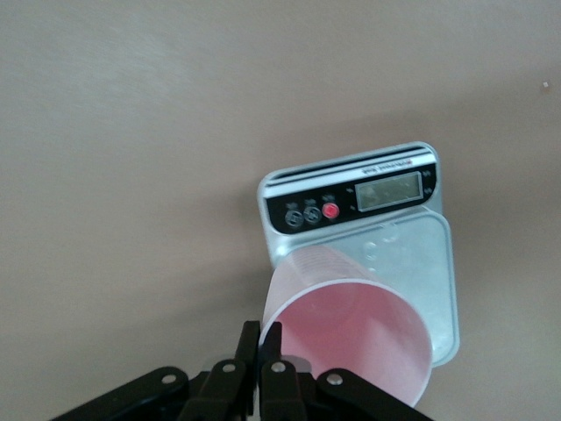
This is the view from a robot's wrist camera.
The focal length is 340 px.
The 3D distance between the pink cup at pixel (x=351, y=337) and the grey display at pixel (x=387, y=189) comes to 12cm.
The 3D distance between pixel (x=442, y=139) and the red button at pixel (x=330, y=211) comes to 12cm.
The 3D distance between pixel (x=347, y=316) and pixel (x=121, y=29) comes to 25cm.
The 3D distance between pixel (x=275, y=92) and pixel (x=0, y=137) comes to 20cm.
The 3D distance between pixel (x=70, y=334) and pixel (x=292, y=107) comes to 26cm.
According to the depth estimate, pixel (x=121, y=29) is 23cm from the camera.
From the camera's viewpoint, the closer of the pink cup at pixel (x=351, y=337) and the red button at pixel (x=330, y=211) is the pink cup.
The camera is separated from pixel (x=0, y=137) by 23cm.
